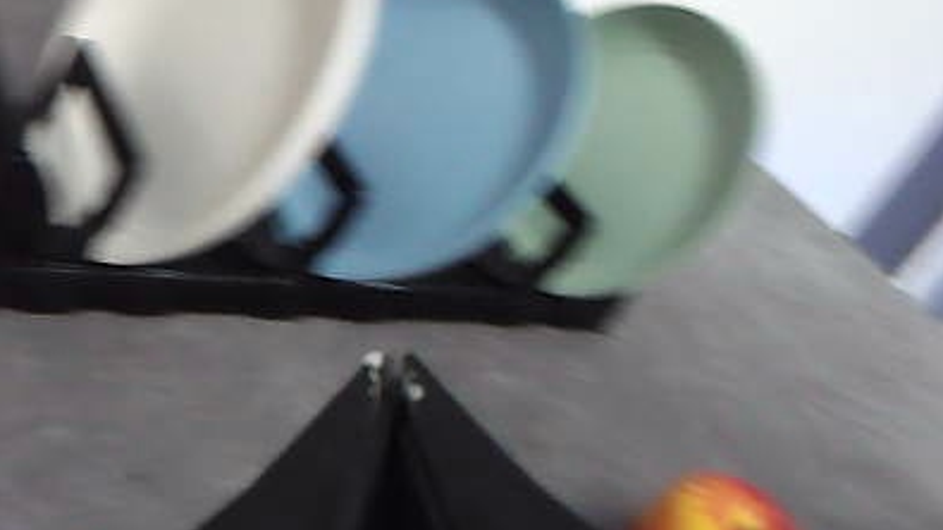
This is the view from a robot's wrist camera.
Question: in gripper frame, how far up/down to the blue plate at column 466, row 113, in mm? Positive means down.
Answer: 96

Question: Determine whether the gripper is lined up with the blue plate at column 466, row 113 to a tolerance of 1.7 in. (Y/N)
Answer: N

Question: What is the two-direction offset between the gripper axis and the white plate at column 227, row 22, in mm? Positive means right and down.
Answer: -79, 43

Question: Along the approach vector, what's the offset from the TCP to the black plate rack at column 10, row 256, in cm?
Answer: 29.2

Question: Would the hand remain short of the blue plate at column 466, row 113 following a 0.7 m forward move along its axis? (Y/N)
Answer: N

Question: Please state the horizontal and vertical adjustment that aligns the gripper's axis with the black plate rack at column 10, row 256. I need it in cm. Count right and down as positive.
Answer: -15.7, 11.7

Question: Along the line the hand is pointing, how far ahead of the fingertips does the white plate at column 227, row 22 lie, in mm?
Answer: 399

